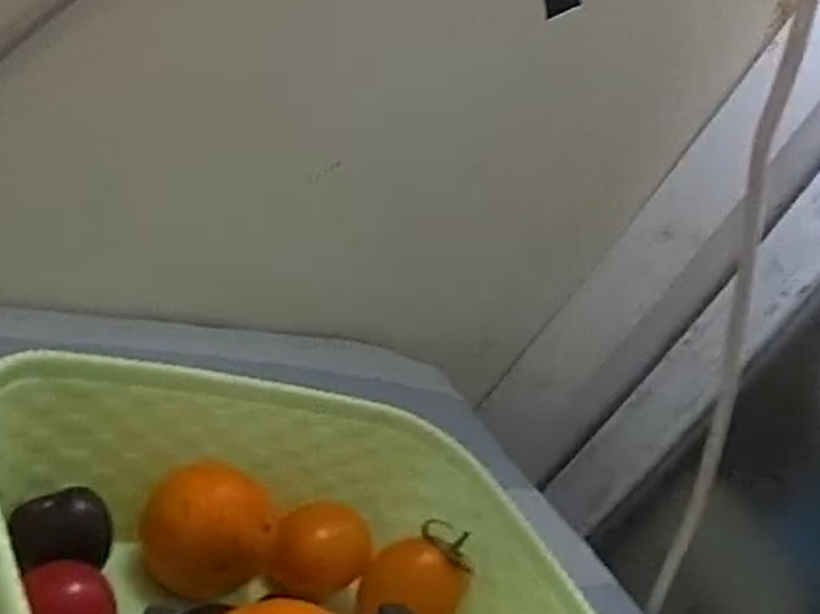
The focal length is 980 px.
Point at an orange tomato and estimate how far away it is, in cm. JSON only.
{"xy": [323, 541], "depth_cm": 26.5}
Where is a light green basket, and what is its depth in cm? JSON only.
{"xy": [47, 417], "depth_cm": 24.1}
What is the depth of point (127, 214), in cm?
35.7
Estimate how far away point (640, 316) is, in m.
0.520
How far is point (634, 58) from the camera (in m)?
0.424
